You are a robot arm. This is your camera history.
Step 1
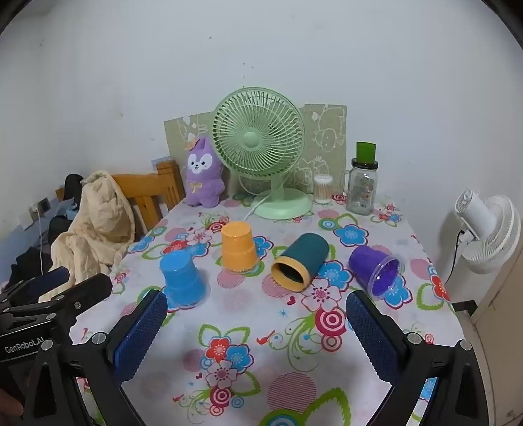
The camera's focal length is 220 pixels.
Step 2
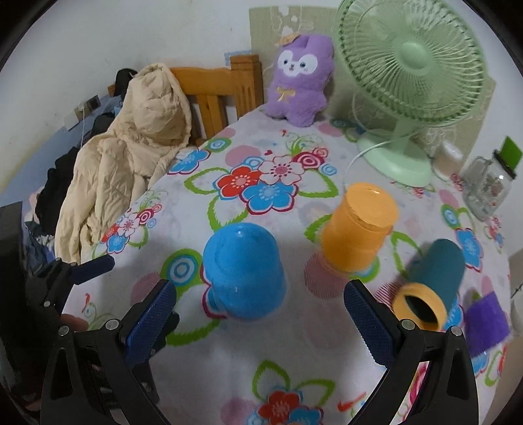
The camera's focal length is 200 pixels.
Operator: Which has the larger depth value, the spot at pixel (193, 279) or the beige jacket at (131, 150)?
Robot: The beige jacket at (131, 150)
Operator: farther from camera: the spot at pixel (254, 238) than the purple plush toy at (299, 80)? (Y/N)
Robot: N
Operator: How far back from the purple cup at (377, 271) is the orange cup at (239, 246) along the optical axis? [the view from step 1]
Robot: 4 inches
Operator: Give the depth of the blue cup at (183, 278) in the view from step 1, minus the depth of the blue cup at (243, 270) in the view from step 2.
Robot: 7 inches
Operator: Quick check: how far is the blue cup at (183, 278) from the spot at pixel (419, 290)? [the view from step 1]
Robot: 16 inches
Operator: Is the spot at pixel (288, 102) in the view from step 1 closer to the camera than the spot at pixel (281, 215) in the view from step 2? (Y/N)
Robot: N
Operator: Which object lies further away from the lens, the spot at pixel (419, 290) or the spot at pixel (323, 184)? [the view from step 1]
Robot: The spot at pixel (323, 184)
